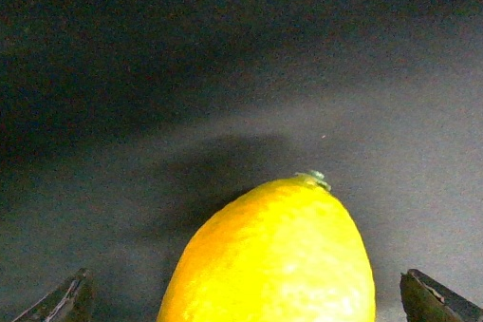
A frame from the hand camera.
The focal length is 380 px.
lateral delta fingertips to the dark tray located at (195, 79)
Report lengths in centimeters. left 1.4 cm
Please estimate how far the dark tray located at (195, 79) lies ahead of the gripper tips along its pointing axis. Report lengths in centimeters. 4.9 cm
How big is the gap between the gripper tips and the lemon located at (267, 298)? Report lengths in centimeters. 2.4 cm
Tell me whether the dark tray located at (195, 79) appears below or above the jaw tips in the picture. above
